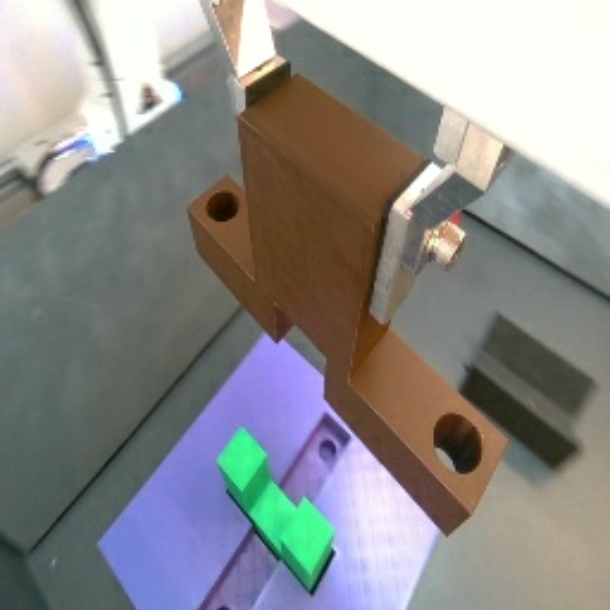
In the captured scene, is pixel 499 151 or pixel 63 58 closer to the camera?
pixel 499 151

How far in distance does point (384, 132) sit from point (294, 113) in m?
0.034

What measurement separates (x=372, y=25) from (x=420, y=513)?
334mm

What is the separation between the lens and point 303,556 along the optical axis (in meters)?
0.273

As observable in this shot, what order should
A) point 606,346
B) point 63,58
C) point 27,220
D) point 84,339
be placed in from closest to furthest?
point 27,220, point 84,339, point 606,346, point 63,58

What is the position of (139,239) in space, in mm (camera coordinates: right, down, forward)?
(-184, -60, 432)

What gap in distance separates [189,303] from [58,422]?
0.554ft

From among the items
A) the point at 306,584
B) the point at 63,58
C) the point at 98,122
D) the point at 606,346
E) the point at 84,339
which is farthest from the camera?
the point at 63,58

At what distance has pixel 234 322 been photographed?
0.506 metres

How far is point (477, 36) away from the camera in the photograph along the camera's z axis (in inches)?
2.46

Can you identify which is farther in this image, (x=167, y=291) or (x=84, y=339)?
(x=167, y=291)

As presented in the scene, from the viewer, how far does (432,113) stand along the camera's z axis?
61.5cm

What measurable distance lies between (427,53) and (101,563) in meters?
0.437

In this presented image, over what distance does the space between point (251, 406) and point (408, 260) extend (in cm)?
29.9

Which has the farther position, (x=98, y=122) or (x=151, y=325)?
(x=98, y=122)

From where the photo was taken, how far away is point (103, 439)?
1.345 ft

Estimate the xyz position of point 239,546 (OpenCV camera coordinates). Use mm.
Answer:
(-52, 159, 330)

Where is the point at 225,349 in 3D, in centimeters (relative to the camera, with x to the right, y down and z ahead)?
(-9.5, 4.0, 48.7)

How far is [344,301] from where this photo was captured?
0.470 feet

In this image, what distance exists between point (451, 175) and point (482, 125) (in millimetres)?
28

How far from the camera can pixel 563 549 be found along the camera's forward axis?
0.371 m

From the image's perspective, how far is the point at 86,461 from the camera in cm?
40.1

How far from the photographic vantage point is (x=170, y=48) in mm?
905
